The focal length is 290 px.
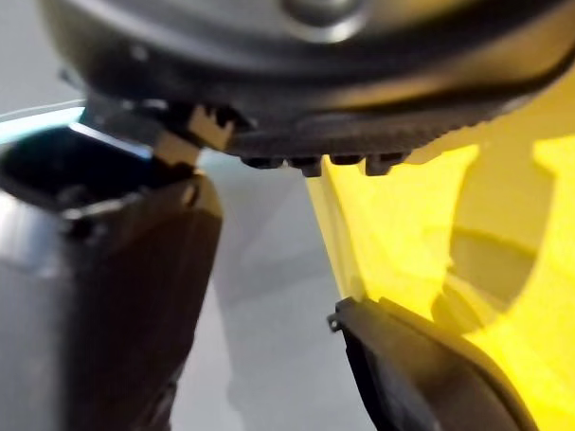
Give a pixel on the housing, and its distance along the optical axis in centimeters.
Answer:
(433, 375), 10.6 centimeters

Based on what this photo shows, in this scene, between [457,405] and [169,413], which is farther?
[457,405]

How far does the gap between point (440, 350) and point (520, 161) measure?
0.263 feet

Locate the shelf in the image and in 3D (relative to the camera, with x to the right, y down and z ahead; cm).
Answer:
(517,252), at (9.0, 1.5, 10.8)

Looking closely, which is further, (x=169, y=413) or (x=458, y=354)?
(x=458, y=354)

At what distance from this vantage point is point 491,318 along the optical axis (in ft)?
0.42

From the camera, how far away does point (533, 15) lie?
0.04m

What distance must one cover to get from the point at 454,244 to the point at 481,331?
0.04 m

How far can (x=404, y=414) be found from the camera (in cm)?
14.8

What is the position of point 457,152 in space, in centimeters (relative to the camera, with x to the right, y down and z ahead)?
(7.8, -2.9, 12.9)

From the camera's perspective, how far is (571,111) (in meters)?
0.08

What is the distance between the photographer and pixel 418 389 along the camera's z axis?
104mm

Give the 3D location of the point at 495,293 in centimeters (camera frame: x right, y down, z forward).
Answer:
(9.2, 3.4, 12.2)

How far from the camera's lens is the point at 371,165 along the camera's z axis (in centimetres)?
10.2

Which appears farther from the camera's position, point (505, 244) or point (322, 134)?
point (505, 244)

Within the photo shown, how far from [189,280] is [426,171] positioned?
0.14m

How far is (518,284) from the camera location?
111 mm

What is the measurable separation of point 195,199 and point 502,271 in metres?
0.13

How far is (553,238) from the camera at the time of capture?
0.09m
